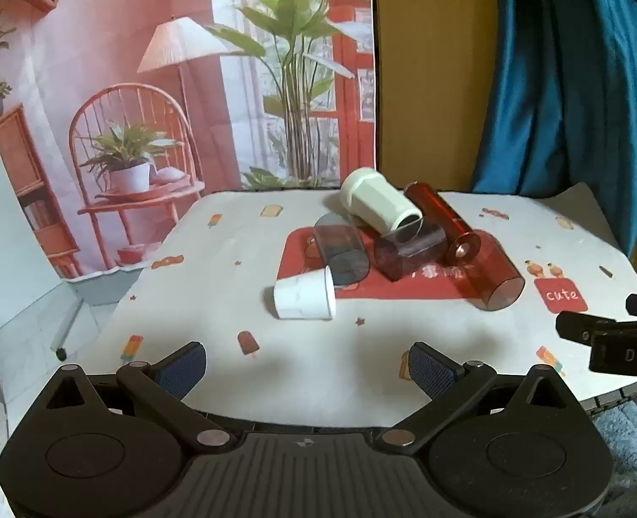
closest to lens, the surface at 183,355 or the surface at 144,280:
surface at 183,355
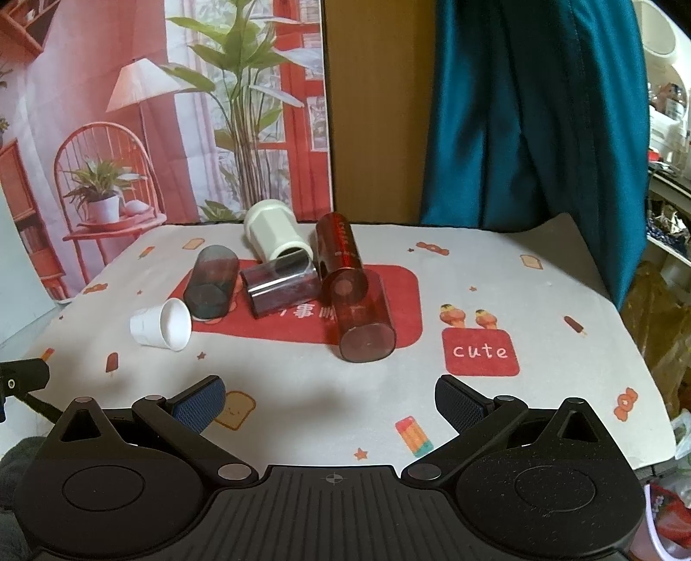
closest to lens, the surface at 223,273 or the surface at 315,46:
surface at 223,273
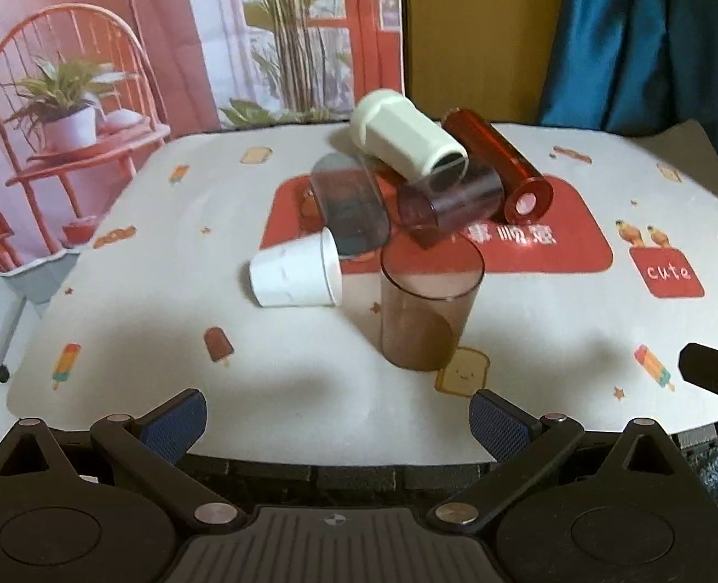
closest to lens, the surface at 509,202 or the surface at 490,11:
surface at 509,202
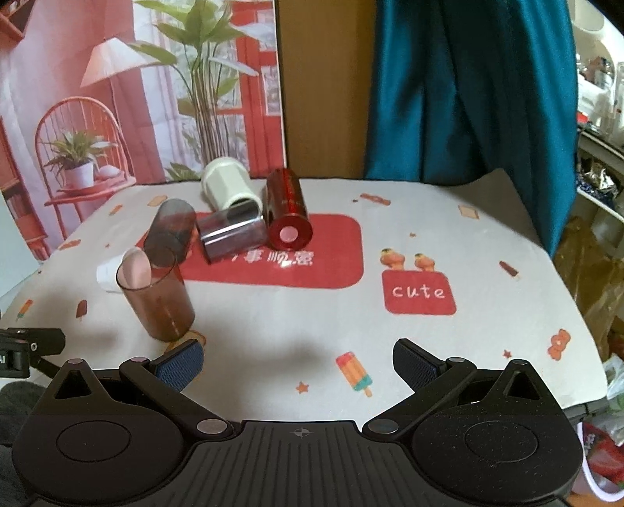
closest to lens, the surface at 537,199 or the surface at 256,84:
surface at 537,199
